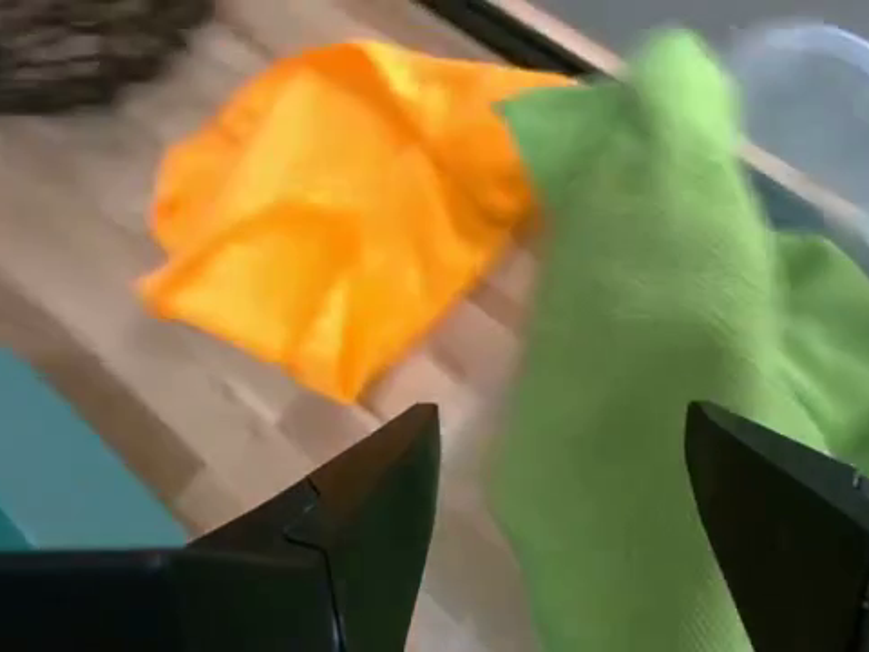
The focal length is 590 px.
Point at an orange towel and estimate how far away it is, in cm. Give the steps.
Position in the image: (343, 198)
Edge pixels: (290, 371), (389, 46)
Span in pixels = √((389 − 290)² + (371 − 46)²) = 340 px
True span ≈ 22.1 cm
Distance = focal length × true span ÷ span in pixels = 590 × 22.1 ÷ 340 = 38.4 cm
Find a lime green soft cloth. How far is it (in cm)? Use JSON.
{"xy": [808, 332], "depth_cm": 27.4}
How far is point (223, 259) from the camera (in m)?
0.367
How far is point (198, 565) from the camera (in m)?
0.038
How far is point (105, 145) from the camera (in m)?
0.416
